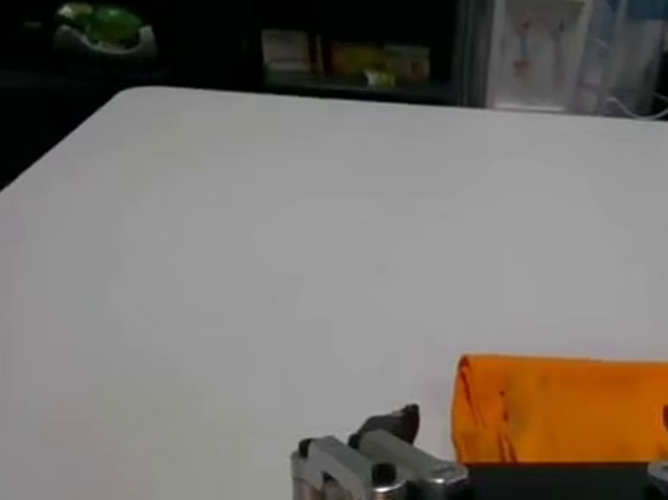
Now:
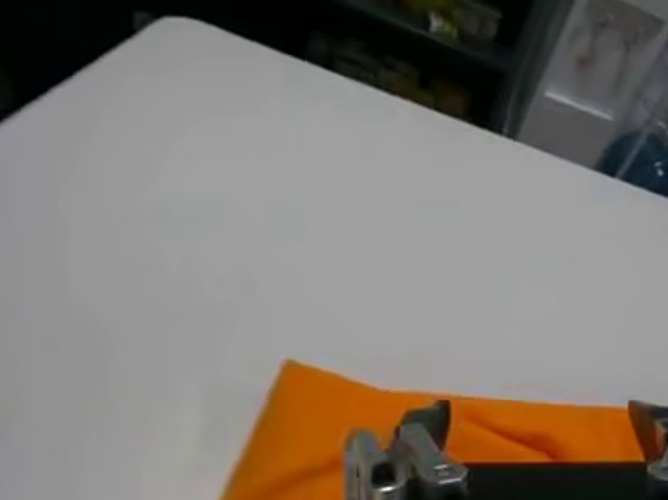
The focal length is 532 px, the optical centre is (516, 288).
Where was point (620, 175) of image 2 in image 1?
hidden
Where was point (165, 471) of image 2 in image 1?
[262, 422]
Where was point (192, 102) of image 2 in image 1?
[176, 144]
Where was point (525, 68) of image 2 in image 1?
[467, 91]
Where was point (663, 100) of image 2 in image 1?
[605, 80]
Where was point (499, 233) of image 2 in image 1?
[502, 176]
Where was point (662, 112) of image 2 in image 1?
[608, 91]
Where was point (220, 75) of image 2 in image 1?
[193, 120]
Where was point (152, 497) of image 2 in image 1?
[257, 445]
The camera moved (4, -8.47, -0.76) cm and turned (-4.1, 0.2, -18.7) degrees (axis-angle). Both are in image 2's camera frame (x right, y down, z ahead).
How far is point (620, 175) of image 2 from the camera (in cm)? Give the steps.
Same point in image 1: hidden, so can't triangulate
Depth ≈ 183.2 cm
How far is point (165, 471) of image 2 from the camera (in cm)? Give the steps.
Same point in image 1: (262, 422)
Lens distortion: small
Corrected for the turn = (262, 422) rotated by (4.1, -0.2, 18.7) degrees = (239, 296)
Shift in y = 296 − 471 = -175 px
Pixels from centre = 296 − 288 = 8 px
Depth = (focal length × move down − pixels from centre × move ahead) / shift = (532 × (-8.47) − 8 × (-0.76)) / (-175) = (-4506.04 − (-6.08)) / (-175) = -4499.96 / (-175) = 25.7 cm
